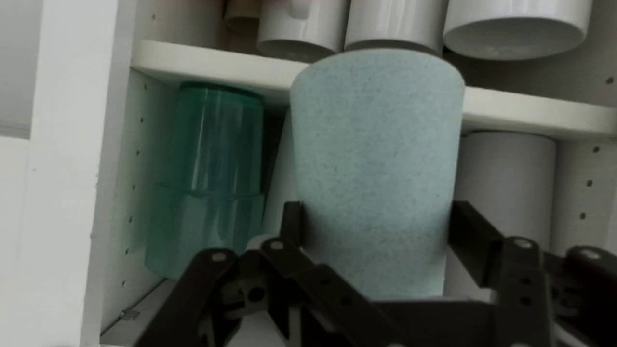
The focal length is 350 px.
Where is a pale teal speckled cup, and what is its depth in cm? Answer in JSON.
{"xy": [378, 97], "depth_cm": 13.6}
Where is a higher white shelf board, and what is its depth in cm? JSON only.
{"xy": [560, 119], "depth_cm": 23.6}
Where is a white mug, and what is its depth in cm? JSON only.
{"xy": [302, 24], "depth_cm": 36.2}
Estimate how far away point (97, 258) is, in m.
0.201
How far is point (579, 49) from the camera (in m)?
0.283
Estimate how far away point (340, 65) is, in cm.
14.0
